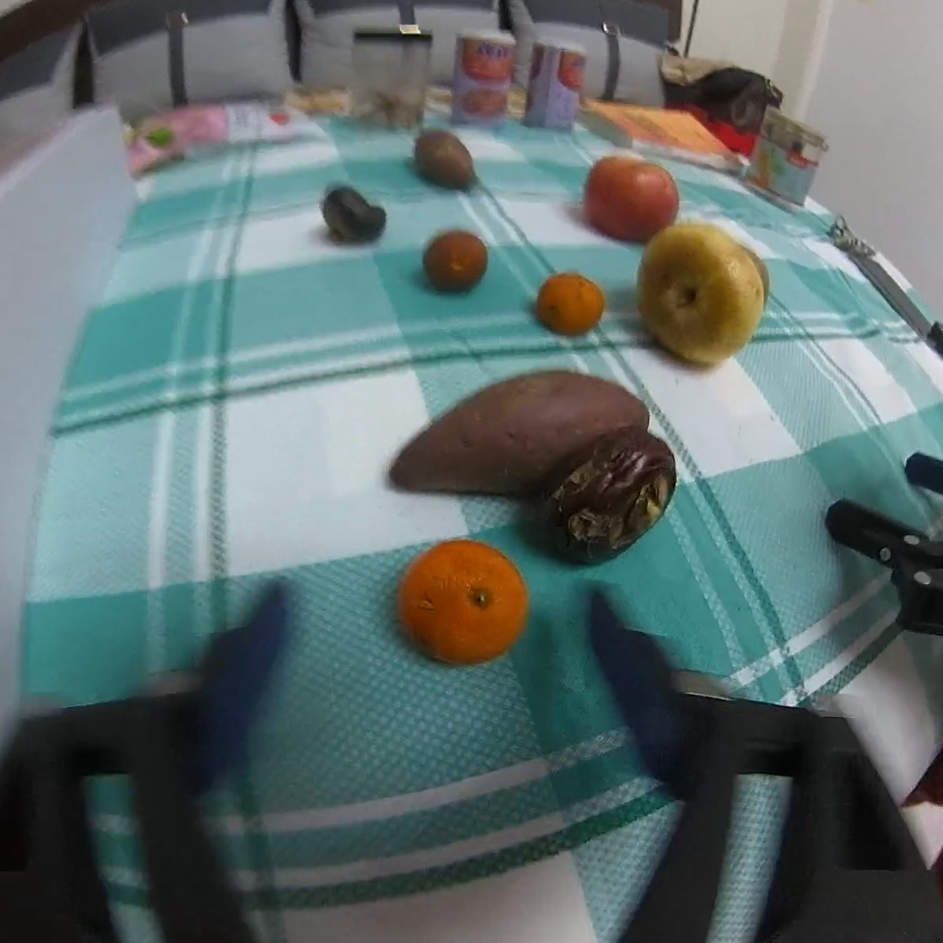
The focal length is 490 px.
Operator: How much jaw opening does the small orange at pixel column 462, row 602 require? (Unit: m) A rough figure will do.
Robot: 0.03 m
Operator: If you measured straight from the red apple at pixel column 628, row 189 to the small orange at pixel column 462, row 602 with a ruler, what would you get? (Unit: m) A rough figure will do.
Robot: 0.28 m
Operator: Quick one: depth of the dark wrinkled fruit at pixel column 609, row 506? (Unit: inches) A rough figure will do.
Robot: 5 in
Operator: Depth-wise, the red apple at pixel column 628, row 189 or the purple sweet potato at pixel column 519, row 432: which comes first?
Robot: the purple sweet potato
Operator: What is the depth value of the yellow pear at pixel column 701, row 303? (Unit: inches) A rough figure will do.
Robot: 7 in
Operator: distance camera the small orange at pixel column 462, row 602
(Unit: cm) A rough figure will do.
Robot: 11 cm
